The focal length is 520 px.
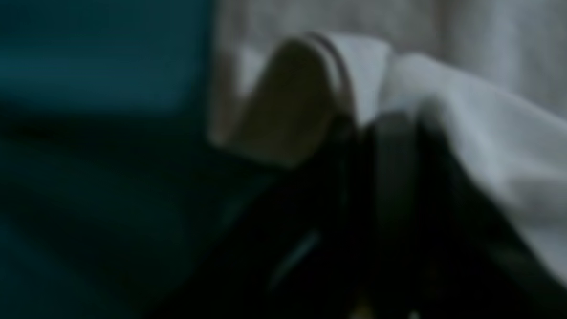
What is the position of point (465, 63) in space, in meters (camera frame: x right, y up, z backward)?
(0.053, 0.028, -0.147)

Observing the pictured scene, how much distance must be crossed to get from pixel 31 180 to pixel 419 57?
11.5 cm

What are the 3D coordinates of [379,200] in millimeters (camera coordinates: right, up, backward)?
(18, -7, -94)

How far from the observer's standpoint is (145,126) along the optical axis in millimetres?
159

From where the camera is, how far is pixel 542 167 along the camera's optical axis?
5.35 inches

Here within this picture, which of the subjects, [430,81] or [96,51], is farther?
[96,51]

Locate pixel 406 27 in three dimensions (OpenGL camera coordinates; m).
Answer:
(0.036, 0.039, -0.151)

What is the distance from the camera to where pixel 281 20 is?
6.13 inches

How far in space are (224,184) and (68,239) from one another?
46 millimetres

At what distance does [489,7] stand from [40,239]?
14.4 cm

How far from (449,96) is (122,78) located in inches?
3.62

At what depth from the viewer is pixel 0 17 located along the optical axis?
0.539 ft

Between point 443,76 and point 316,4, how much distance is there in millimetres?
43

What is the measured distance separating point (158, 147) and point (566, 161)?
0.117m

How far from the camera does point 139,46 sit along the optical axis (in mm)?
160

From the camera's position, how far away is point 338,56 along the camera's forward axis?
12.1 cm

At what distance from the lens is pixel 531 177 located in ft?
0.442

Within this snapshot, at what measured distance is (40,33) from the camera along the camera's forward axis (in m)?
0.163

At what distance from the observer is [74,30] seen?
0.162 m
